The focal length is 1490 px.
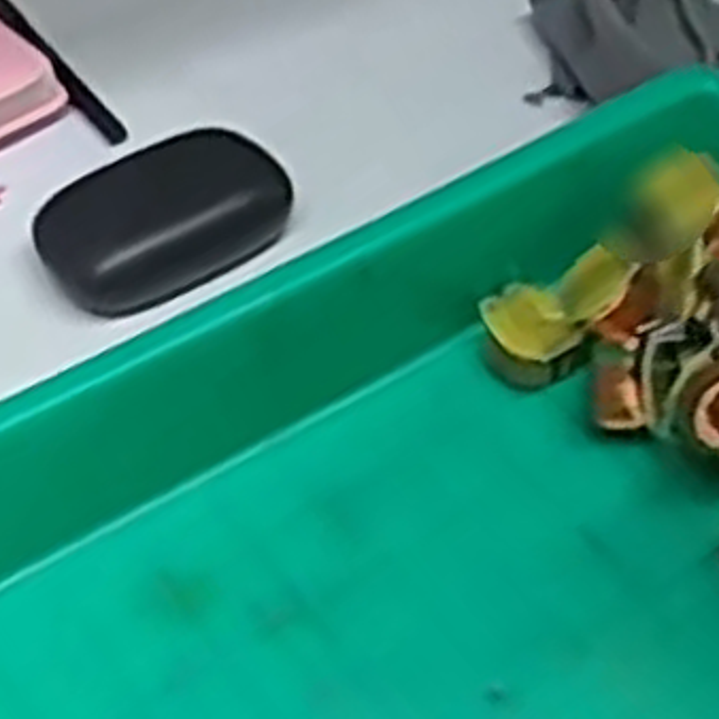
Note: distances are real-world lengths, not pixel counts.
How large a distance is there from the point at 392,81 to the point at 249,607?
26.3 cm

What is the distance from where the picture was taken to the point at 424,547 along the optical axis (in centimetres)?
44.8

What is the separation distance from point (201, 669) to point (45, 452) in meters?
0.074

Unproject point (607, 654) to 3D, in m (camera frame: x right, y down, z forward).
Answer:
(0.068, 0.082, 0.429)

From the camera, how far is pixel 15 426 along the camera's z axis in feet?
1.336

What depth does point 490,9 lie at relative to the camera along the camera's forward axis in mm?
623

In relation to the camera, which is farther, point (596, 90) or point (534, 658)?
point (596, 90)

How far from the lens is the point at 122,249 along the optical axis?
0.510m

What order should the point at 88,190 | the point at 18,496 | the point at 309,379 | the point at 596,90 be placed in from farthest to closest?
1. the point at 596,90
2. the point at 88,190
3. the point at 309,379
4. the point at 18,496

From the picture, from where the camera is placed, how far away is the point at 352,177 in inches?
23.37

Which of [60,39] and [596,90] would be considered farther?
[60,39]

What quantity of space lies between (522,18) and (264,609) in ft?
0.966

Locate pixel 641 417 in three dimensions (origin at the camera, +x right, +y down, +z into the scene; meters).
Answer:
(0.084, 0.017, 0.462)

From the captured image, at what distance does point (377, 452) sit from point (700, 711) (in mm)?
119

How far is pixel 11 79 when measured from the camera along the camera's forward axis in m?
0.566

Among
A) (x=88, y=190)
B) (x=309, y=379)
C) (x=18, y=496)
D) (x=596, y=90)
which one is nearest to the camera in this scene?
(x=18, y=496)

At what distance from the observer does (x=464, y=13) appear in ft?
2.035

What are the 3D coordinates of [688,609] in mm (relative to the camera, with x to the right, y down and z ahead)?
(92, 70, 436)

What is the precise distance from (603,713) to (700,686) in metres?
0.028

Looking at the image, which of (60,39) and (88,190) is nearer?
(88,190)

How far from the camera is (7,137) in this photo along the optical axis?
22.44 inches

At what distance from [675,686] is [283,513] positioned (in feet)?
0.394

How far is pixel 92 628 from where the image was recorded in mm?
422
